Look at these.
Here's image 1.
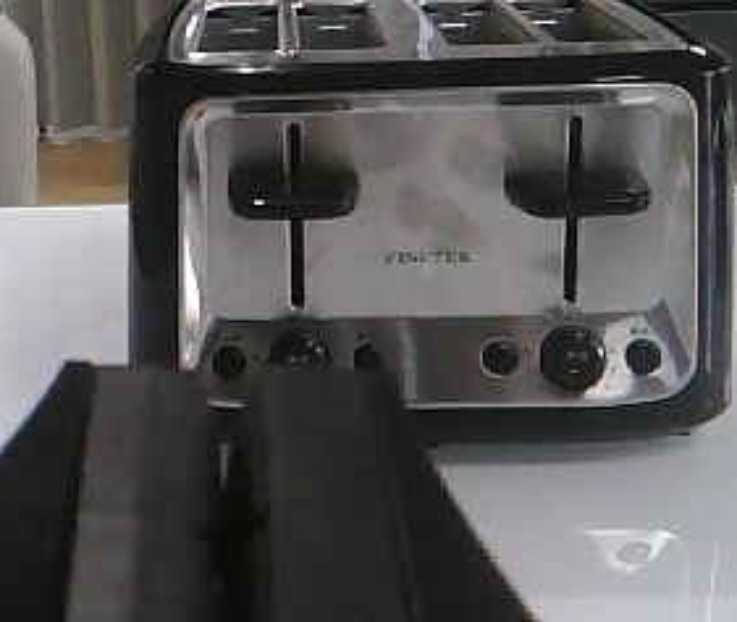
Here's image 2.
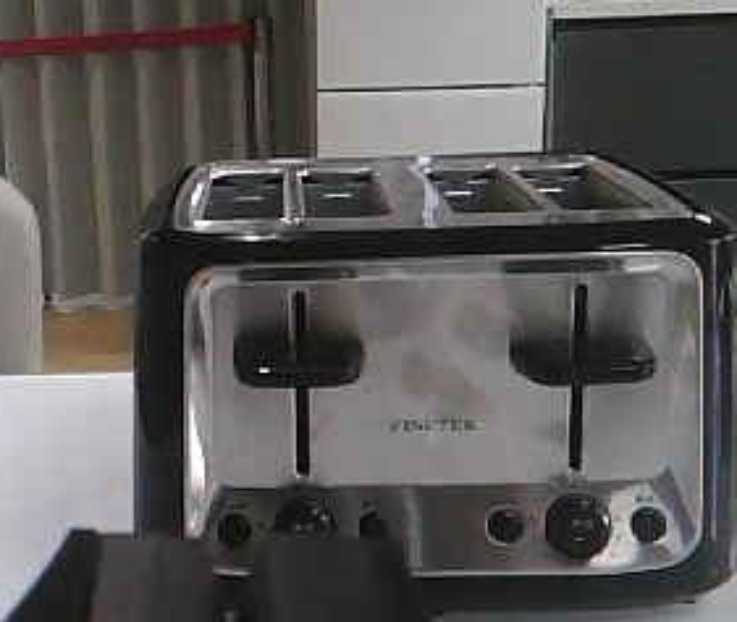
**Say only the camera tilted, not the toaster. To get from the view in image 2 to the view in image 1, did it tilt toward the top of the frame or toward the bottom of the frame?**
toward the bottom of the frame

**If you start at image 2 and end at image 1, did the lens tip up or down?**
down

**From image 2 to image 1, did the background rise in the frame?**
yes

